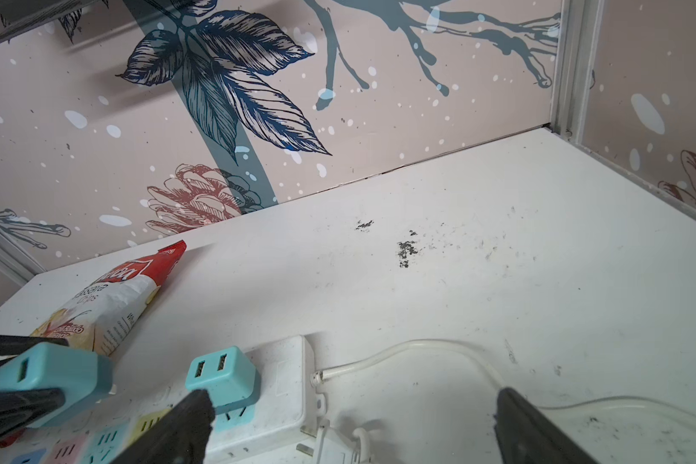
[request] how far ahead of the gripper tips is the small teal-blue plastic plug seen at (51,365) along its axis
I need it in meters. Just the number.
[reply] 0.054
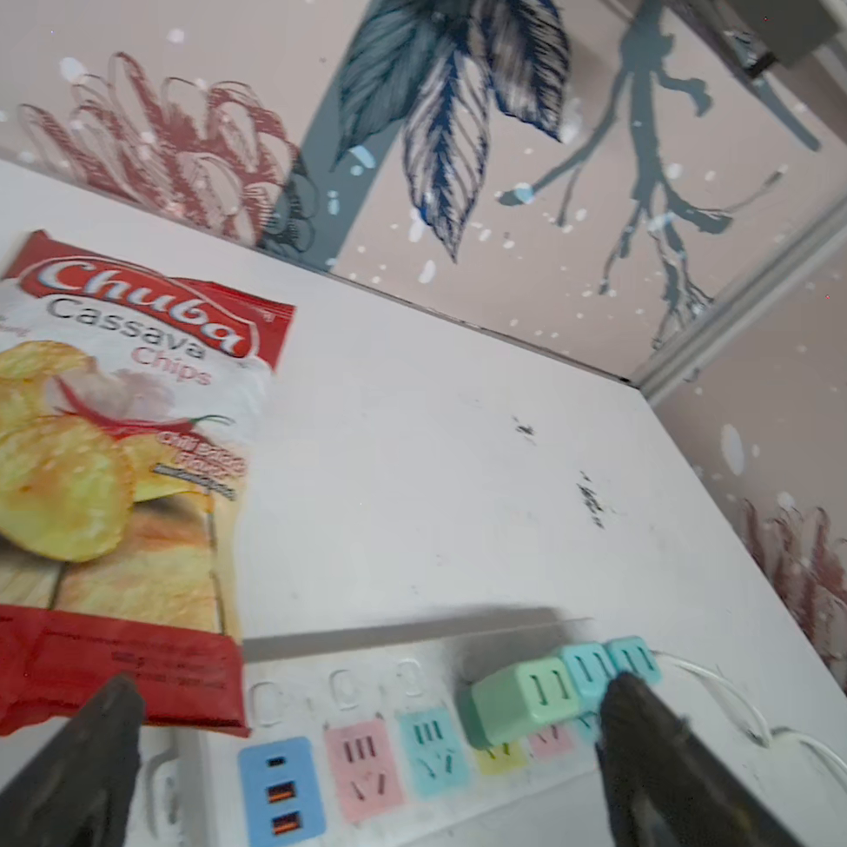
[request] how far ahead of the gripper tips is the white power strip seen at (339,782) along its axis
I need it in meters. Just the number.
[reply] 0.089
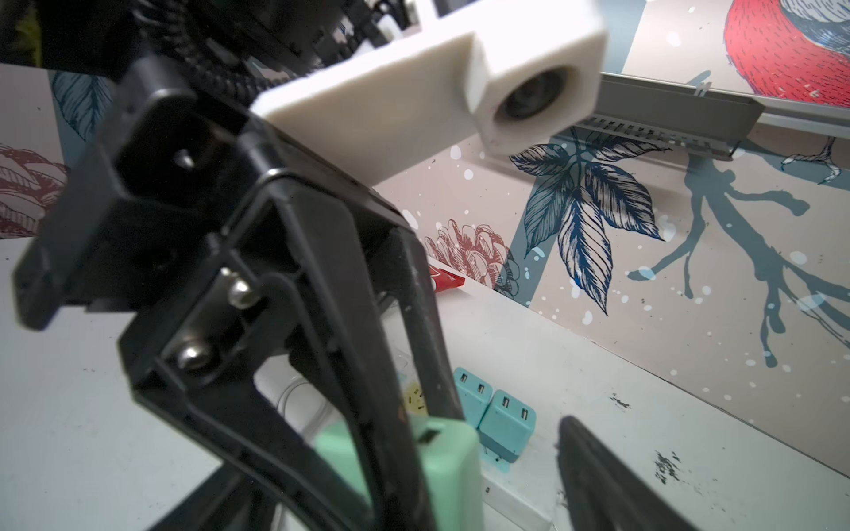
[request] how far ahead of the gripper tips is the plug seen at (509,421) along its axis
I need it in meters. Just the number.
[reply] 0.113
